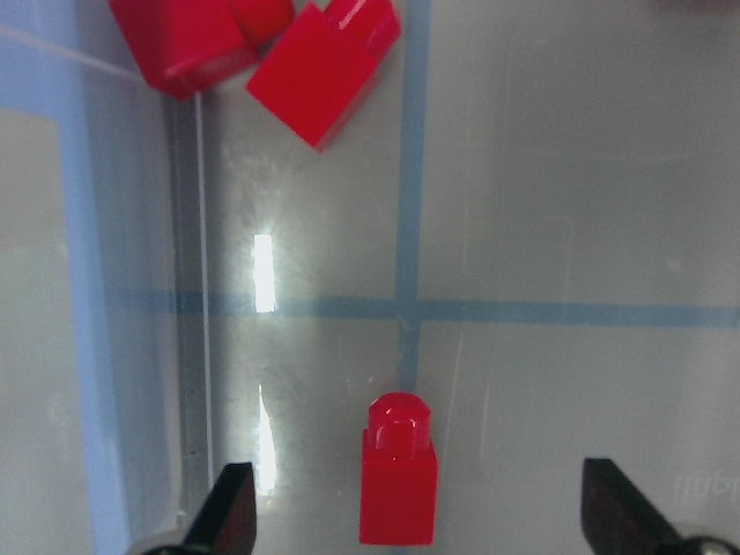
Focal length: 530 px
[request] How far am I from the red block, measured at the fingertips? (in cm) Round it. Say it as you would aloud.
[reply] ten centimetres
